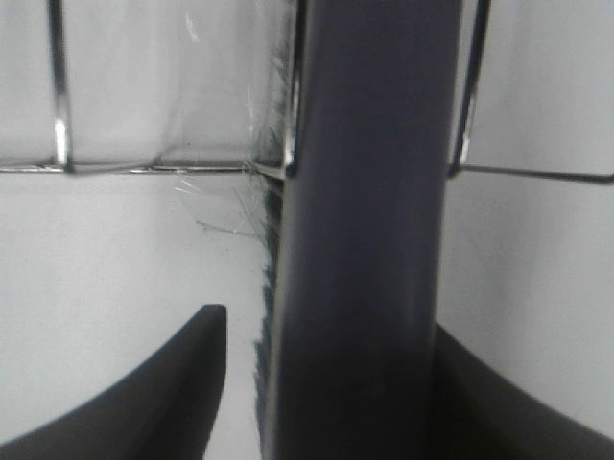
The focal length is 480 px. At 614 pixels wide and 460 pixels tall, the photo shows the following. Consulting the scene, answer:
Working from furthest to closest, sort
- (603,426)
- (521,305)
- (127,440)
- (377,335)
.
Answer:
(603,426) > (521,305) > (377,335) > (127,440)

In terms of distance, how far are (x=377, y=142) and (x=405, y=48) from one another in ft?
0.063

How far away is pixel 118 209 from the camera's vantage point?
0.610 ft

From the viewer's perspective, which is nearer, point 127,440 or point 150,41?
point 127,440

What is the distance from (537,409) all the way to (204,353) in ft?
0.197

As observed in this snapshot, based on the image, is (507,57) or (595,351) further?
(595,351)

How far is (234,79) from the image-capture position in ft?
0.593

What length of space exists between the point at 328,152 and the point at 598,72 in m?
0.161

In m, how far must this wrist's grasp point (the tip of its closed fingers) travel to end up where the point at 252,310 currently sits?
0.085

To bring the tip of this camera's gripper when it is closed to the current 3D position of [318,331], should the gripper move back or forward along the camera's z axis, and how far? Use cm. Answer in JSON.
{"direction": "back", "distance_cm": 2.4}

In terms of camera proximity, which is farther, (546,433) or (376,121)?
(376,121)

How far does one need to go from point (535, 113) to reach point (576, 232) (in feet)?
0.188

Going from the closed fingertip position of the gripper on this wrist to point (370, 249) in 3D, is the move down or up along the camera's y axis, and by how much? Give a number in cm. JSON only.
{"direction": "up", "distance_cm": 2.4}

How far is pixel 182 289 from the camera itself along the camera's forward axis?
0.643ft

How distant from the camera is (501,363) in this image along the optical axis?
224 millimetres

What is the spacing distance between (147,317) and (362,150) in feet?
0.452

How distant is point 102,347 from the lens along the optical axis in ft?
0.644

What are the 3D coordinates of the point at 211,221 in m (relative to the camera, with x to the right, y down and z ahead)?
(-0.038, 0.003, 0.192)

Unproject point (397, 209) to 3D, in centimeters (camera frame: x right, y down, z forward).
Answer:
(1.8, -0.1, 9.6)

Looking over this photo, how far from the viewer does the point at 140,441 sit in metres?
0.064

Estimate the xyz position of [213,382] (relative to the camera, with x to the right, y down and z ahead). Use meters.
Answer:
(-0.020, 0.037, 0.105)

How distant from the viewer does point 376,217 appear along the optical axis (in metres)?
0.095

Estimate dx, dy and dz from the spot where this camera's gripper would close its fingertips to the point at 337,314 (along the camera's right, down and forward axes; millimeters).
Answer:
(6, -11, -25)

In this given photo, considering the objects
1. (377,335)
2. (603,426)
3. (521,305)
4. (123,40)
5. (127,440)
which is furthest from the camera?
(603,426)

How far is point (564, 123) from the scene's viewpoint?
203mm

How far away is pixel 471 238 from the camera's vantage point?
0.208m

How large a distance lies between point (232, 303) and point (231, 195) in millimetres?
45
